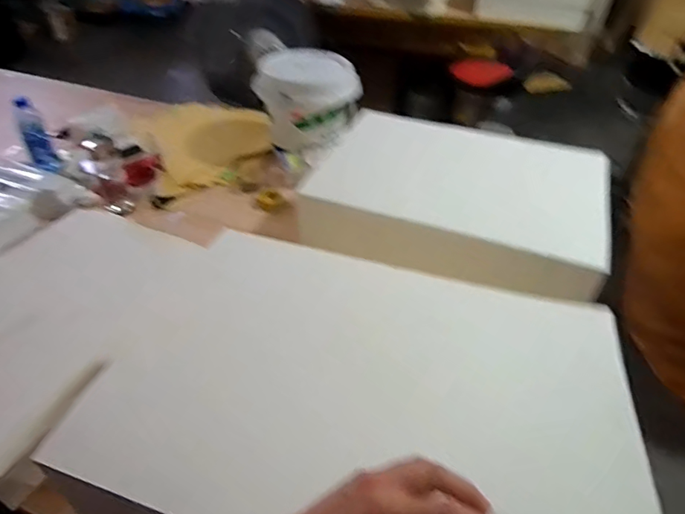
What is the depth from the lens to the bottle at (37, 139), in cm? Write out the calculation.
Edge pixels: (16, 97), (52, 173)
Physical span across the line of sight ≈ 23.1 cm
Apparent span = √((52 − 16)² + (173 − 97)²) = 84 px
Focal length ≈ 480 px
Depth = focal length × physical span ÷ apparent span = 480 × 23.1 ÷ 84 = 132.0 cm
